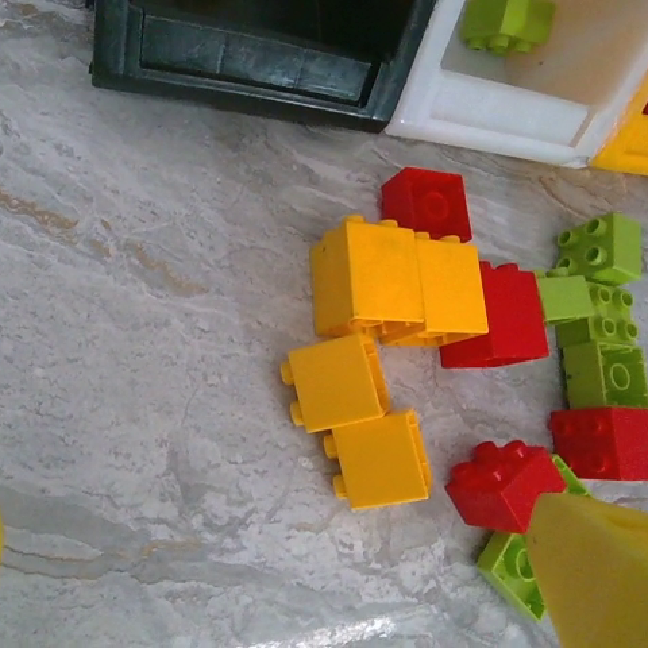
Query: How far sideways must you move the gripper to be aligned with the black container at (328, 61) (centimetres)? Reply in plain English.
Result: The left/right gap between the gripper fingers and the black container measures 2.5 cm right.
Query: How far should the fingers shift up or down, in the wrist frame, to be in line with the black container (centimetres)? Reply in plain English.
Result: The TCP, moving up or down in the tool frame to center on the black container, needs to go 7.6 cm up.
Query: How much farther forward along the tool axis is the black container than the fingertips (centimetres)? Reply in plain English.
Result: To be level with the black container, the gripper must still advance 15.7 cm.
